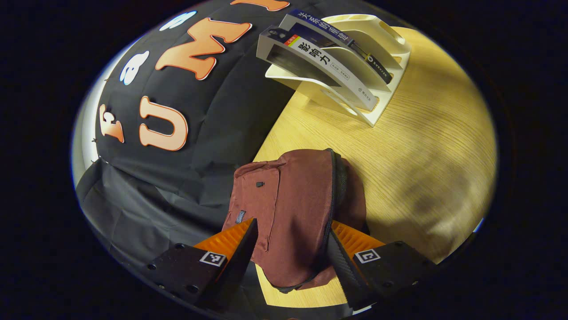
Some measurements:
Tell me the distance between the camera and point <169, 107>. Roughly is fine. -> 43 cm
Is point <162, 170> farther from the camera than point <347, 238>? -> yes
Does point <288, 69> lie beyond 50 cm of the camera? -> no
What's the camera depth reading for point <349, 156>? Roughly is fine. -> 25 cm
Less than 24 cm between the lens and point <400, 168>? -> yes
please estimate depth for point <266, 89>
Roughly is fine. -> 57 cm
